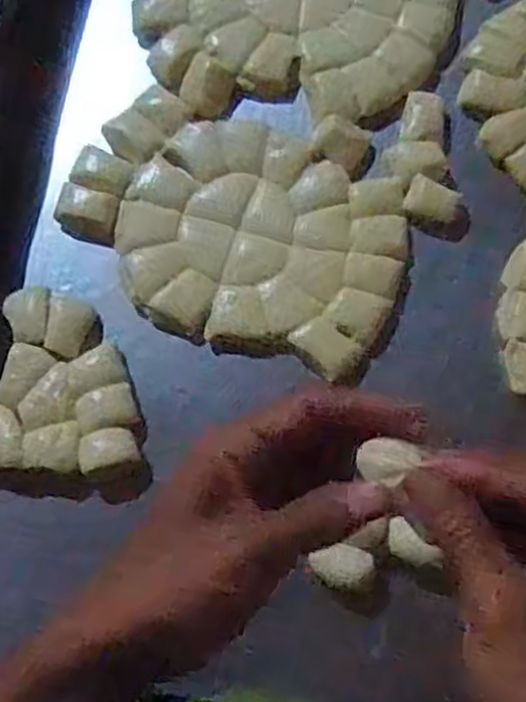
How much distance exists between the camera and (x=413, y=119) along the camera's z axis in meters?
0.562

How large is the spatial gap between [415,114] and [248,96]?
12.6 centimetres

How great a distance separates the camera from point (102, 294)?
0.547 meters

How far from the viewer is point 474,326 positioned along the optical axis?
536 mm

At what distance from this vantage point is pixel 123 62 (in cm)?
58.5

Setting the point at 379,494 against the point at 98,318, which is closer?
the point at 379,494

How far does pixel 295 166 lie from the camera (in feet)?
1.813

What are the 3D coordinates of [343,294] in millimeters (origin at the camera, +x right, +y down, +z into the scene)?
(57, -40, 529)

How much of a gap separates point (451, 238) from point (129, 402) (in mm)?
260

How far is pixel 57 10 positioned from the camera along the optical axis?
23.33 inches

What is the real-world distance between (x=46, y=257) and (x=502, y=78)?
14.18 inches

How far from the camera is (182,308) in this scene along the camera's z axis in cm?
54.0

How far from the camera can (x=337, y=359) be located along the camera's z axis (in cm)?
52.3

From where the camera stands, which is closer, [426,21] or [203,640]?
[203,640]

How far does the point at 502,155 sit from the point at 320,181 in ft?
0.454

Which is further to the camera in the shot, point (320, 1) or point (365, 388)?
point (320, 1)

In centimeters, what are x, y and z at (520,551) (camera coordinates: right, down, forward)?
(10.0, 7.8, 28.7)

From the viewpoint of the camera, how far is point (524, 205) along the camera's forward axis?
550 mm

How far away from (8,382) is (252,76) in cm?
28.3

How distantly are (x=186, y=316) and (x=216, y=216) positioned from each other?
2.98 inches

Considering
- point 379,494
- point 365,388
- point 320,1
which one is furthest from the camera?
point 320,1

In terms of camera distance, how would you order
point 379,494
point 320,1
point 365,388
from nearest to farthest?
point 379,494 → point 365,388 → point 320,1

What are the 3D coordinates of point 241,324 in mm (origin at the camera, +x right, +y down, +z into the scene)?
(-14, -19, 535)
